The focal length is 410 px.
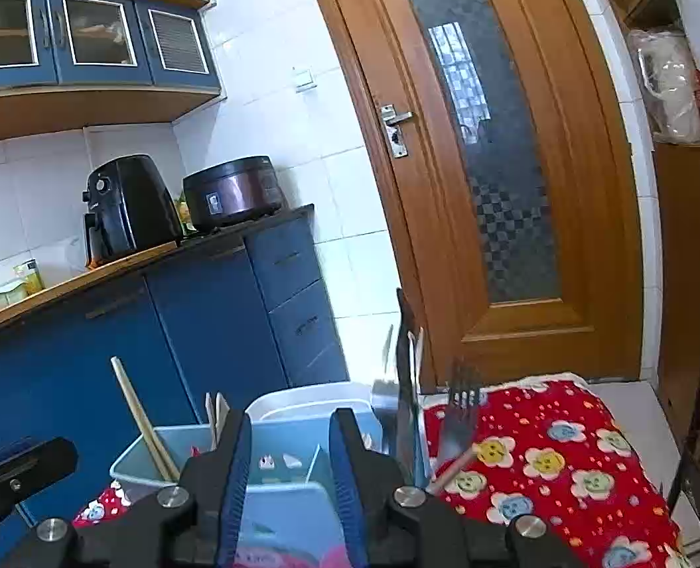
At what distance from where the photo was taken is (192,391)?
34.03 inches

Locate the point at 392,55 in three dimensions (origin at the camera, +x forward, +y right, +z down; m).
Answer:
(1.198, 0.165, -0.758)

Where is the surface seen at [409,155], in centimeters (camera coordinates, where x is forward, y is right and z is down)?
(129.1, 20.5, -42.3)

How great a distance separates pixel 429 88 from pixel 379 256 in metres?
0.613

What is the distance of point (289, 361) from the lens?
4.118 ft

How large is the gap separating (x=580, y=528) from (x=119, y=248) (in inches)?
43.46

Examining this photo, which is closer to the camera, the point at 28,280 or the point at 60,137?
the point at 28,280

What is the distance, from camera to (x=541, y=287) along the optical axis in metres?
1.272

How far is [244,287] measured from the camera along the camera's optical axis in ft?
3.597

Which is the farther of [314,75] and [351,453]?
[314,75]

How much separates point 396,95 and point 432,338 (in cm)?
85.2

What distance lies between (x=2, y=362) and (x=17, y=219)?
69.1 cm

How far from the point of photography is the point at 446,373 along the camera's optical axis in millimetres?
1473

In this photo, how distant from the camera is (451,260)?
4.436 feet

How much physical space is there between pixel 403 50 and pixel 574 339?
1.114 m

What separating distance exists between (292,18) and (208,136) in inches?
23.50

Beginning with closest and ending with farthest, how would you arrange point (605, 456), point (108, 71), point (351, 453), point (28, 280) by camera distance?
point (351, 453), point (605, 456), point (28, 280), point (108, 71)

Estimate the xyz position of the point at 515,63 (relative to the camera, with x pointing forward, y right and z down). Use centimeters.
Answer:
(107.8, 54.4, -69.7)

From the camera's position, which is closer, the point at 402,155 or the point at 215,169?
the point at 215,169

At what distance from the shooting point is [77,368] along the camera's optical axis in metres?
0.603

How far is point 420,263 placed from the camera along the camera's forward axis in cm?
138.9

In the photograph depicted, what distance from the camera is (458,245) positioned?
132.8cm

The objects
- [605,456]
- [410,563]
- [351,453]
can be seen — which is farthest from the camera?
[605,456]
